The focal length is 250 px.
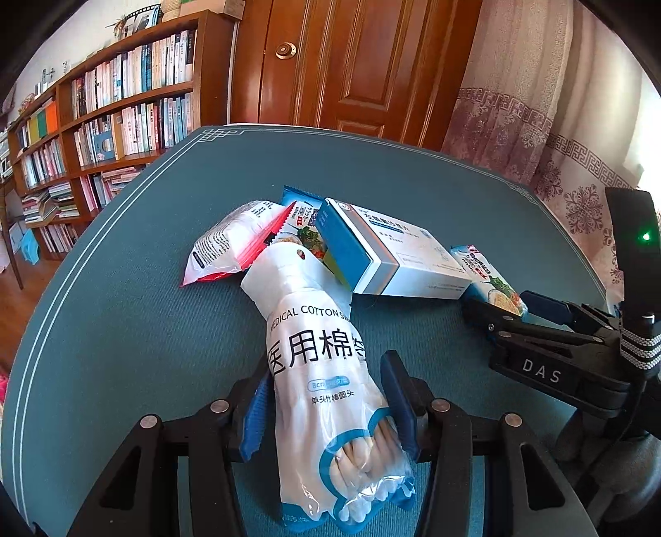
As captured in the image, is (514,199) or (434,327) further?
(514,199)

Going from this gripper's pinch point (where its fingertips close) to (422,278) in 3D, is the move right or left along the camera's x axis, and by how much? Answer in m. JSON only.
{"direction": "right", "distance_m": 0.050}

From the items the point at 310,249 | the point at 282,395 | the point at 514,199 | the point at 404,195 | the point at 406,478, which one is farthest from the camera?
the point at 514,199

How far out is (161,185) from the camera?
0.233 m

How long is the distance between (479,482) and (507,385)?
0.234ft

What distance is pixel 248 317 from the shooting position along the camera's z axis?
0.147m

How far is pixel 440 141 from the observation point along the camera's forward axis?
82.5 centimetres

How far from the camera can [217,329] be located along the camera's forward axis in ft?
0.455

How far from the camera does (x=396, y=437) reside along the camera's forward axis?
7.8cm

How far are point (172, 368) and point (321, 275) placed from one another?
0.322ft

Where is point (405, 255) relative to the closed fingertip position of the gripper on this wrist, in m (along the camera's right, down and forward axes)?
(0.040, -0.054, 0.002)

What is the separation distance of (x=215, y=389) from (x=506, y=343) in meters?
0.162

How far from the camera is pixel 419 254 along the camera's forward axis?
0.468 ft

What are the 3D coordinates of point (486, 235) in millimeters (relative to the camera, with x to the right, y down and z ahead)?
(183, -66, 258)

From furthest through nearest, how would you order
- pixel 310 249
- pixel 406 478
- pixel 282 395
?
pixel 310 249 > pixel 282 395 > pixel 406 478

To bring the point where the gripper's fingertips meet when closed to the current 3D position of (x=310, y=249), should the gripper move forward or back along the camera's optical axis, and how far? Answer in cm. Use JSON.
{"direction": "forward", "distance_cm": 3.0}

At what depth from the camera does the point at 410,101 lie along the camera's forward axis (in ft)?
2.369

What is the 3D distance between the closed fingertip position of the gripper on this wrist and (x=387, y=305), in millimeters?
58

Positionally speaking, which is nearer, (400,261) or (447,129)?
(400,261)

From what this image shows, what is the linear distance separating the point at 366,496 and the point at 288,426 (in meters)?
0.037

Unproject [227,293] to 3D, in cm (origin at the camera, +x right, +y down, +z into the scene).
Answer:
(-6.8, 0.2, 15.5)

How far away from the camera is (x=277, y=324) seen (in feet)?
0.335

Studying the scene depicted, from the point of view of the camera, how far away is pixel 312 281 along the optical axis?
11.4cm

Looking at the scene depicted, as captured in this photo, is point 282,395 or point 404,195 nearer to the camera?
point 282,395

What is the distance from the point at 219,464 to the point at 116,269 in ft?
0.616

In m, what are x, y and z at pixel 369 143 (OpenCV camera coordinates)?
(0.064, -0.255, 0.388)

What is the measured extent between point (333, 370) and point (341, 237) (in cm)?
6.8
